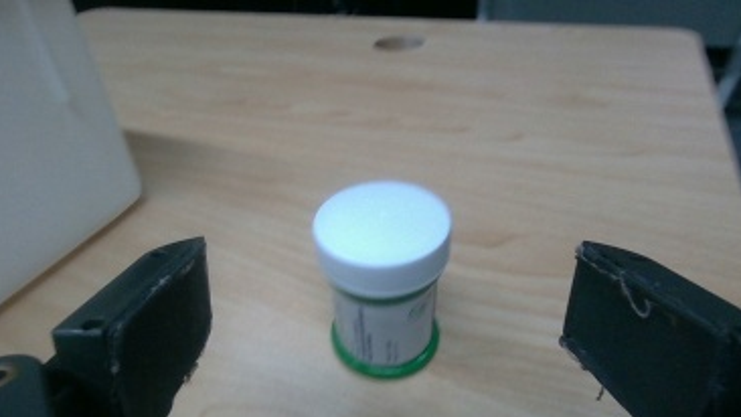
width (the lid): 3.7 cm
